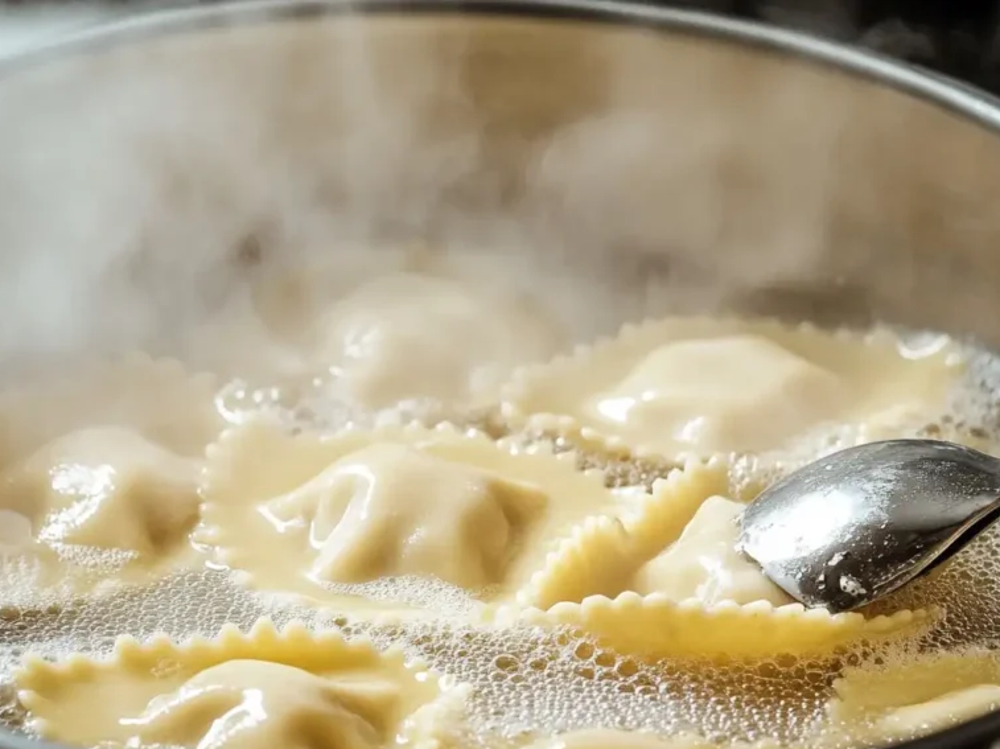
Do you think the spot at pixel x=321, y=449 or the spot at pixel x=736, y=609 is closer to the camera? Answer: the spot at pixel x=736, y=609
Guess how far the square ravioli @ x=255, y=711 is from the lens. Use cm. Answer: 31.8 centimeters
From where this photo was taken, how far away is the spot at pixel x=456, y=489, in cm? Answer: 37.5 centimeters
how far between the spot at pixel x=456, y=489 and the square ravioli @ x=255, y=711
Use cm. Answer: 7.0 centimeters
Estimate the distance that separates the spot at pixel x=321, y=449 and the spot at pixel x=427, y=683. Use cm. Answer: 7.5 centimeters
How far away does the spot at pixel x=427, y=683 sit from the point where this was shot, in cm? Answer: 33.8 centimeters
